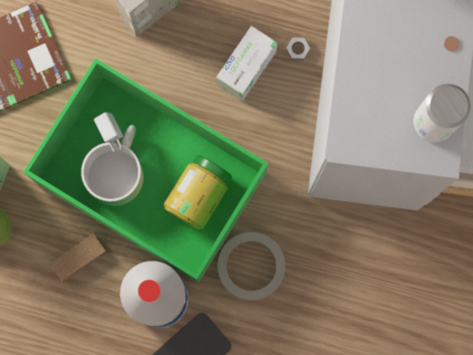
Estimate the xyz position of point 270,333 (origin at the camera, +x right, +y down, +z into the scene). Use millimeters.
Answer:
(51, 238, 2350)

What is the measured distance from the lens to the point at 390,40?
6.435 feet

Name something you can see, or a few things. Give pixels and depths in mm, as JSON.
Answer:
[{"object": "charger", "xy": [109, 129], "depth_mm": 2276}, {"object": "box", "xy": [246, 63], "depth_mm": 2325}]

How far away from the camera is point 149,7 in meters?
2.288

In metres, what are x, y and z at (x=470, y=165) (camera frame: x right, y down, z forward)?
(0.308, -0.016, 2.027)

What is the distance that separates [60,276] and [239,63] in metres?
0.420

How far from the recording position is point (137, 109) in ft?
7.829

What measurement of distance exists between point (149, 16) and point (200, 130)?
194mm

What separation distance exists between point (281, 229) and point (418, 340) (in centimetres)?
27.0

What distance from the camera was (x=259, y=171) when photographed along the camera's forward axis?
2258 mm

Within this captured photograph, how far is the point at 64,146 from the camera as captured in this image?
237.9 centimetres

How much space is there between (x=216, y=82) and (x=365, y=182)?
368 mm

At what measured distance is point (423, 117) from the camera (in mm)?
1858

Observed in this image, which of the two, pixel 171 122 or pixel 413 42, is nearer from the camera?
pixel 413 42

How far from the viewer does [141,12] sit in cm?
227.9

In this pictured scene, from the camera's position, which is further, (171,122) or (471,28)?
(171,122)

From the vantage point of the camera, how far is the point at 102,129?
2279mm
